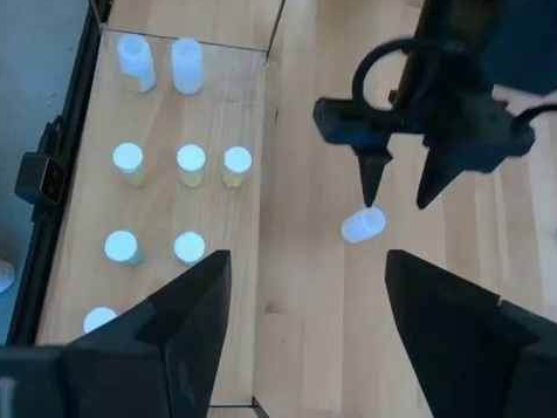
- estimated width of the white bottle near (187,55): 32 mm
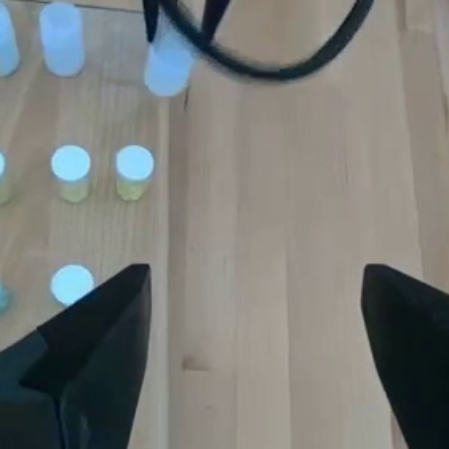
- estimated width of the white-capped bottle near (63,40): 32 mm
